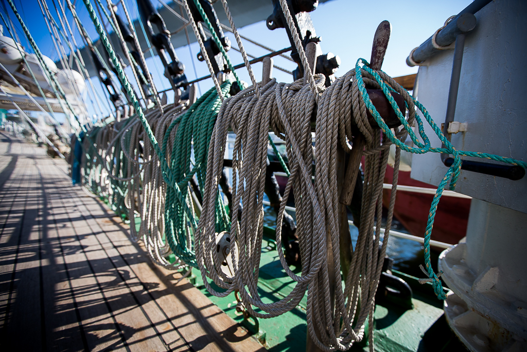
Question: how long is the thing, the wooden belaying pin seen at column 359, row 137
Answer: 46.0 cm.

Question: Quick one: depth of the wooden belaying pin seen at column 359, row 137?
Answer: 67.3 cm.

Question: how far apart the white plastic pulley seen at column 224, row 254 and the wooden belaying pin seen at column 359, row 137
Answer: 48.6 cm.

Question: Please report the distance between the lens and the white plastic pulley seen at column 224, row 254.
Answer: 79.3 cm.

